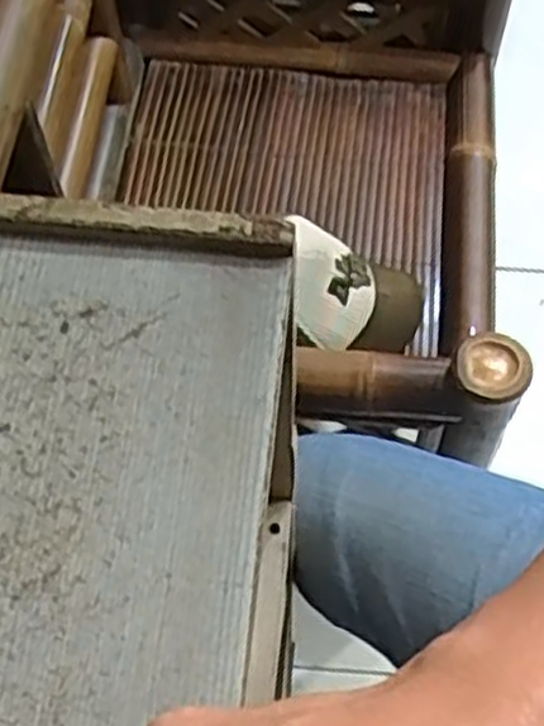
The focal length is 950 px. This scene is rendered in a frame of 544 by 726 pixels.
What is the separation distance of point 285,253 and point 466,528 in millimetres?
373

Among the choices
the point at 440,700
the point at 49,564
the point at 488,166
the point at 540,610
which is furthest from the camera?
the point at 488,166

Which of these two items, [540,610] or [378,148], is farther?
[378,148]

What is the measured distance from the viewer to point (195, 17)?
1216mm

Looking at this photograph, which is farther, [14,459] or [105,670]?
[14,459]

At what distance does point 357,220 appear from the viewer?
1.08m

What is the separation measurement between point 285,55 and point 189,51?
0.12 metres

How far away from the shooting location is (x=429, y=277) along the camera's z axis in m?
1.03

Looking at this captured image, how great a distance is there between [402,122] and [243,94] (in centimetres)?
19.9

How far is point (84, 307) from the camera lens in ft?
1.13

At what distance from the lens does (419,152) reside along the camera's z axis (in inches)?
44.72

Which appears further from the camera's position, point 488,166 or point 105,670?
point 488,166

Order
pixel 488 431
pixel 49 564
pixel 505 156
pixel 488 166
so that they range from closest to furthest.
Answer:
pixel 49 564
pixel 488 431
pixel 488 166
pixel 505 156

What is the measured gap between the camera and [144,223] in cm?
35.1

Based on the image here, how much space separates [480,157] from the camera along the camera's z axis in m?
1.07

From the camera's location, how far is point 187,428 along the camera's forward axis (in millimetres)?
323

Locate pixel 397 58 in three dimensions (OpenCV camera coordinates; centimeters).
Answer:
(15.5, -37.1, 115.8)

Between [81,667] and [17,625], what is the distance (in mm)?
24

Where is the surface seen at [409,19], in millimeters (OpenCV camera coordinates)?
(170, -422, 1168)

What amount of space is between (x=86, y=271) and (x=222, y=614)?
13.5 centimetres

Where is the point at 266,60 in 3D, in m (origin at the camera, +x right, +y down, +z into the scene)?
(-0.006, -0.372, 1.177)

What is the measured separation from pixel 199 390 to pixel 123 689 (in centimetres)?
10.1

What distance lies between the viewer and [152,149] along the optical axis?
1.13 m
